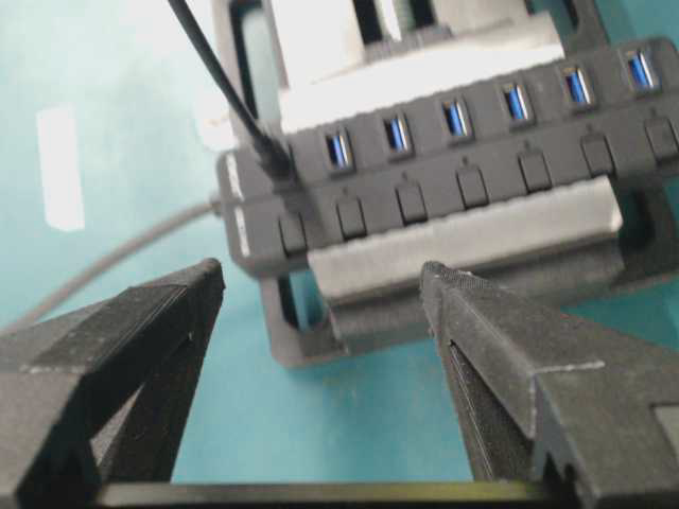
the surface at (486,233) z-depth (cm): 22.3
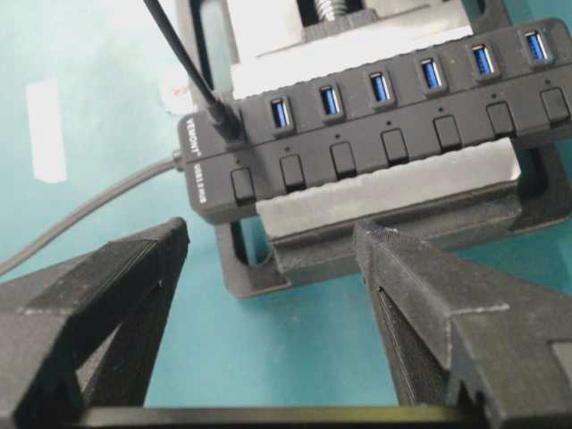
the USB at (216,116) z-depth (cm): 21.7
